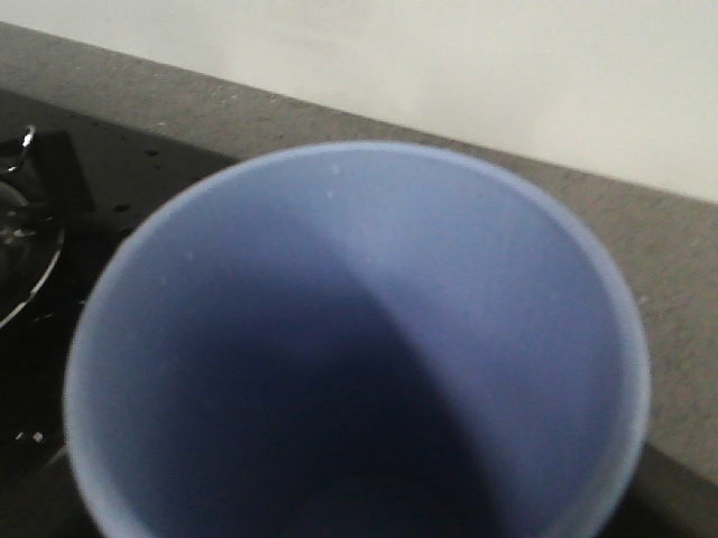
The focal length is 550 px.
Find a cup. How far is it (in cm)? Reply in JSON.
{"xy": [359, 337], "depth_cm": 13.8}
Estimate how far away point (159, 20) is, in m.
0.46
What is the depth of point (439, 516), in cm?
16.6
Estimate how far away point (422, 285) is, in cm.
13.0
